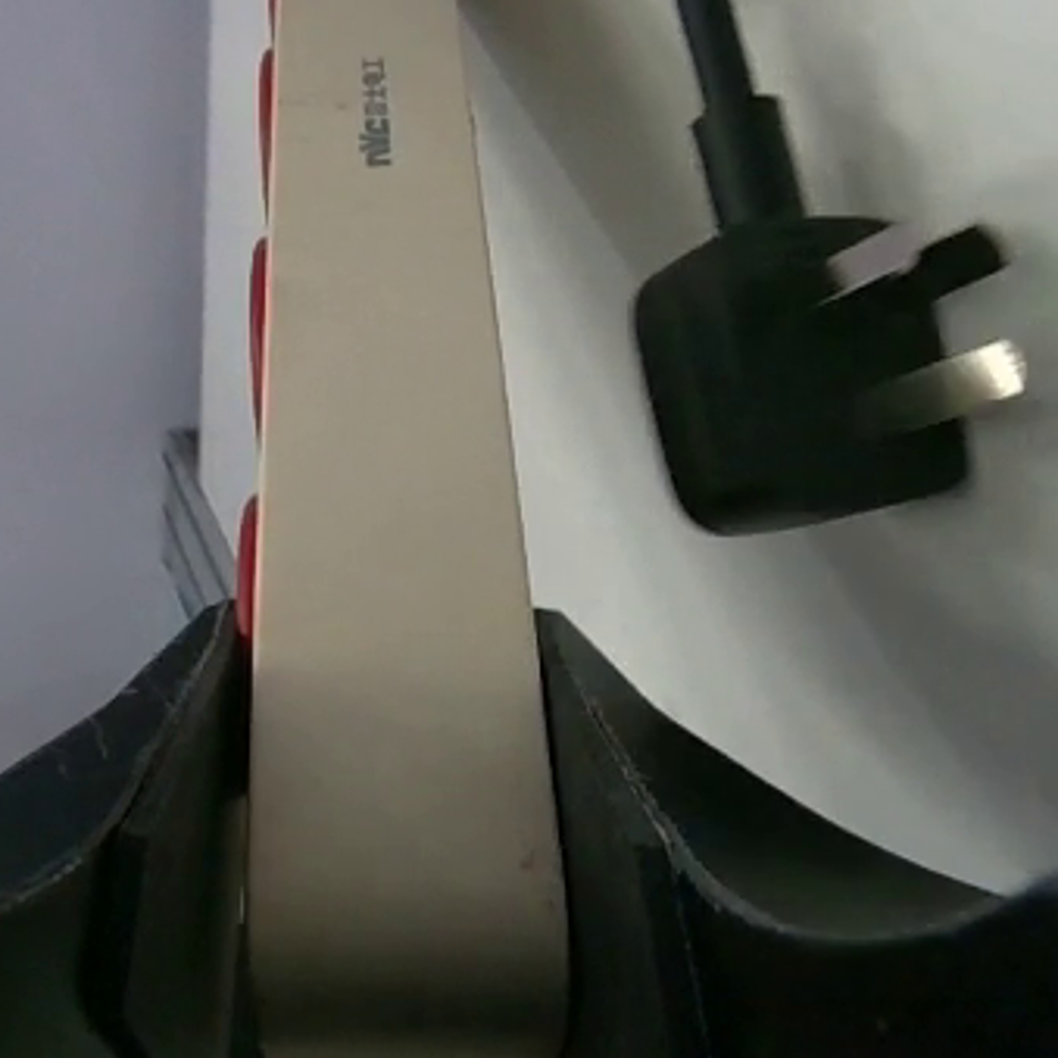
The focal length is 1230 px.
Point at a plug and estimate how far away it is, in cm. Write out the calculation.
Location: (809, 397)
Edges: (649, 400), (943, 341)
Span in the image = √((943 − 649)² + (400 − 341)²) = 300 px
Physical span ≈ 3.5 cm
Depth = focal length × physical span / span in the image = 1230 × 3.5 / 300 = 14.3 cm
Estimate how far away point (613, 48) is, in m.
0.212
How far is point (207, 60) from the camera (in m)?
0.506
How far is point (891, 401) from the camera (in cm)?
14.3
